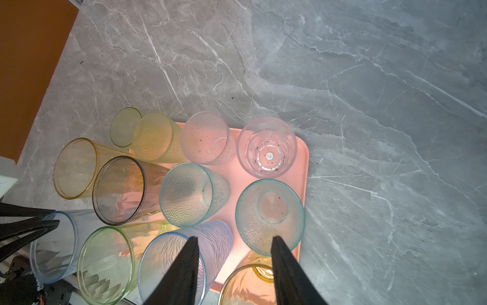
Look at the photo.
(1) Can you tell me how I should move the hand, sideways, vertically and forward or back, to get to the ribbed blue tumbler at (161, 254) in cm? A rough figure will do. Digits only. Positive means right and down and forward.
Solution: [-9, 10, 6]
(2) Which one is closer to the fingertips here, the teal tumbler at (268, 214) or the small green tumbler at (123, 127)?
Solution: teal tumbler
